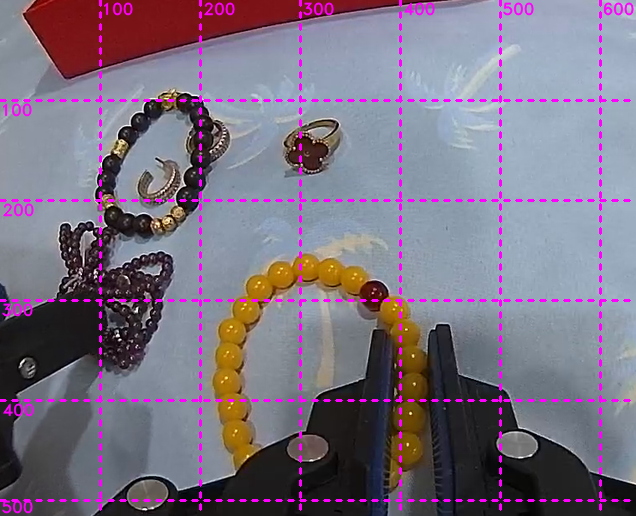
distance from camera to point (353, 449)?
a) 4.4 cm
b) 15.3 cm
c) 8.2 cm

c

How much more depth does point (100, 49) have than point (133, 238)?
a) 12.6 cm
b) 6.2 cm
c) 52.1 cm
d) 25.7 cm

b

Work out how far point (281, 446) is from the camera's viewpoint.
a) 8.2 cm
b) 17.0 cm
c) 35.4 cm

a

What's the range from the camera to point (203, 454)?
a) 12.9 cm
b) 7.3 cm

a

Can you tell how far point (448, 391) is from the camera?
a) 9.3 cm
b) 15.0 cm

a

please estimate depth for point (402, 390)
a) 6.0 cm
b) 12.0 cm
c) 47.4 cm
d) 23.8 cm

b

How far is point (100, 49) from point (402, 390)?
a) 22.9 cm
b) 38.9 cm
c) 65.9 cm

a

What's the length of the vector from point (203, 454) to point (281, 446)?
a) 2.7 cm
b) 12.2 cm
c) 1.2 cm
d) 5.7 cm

d

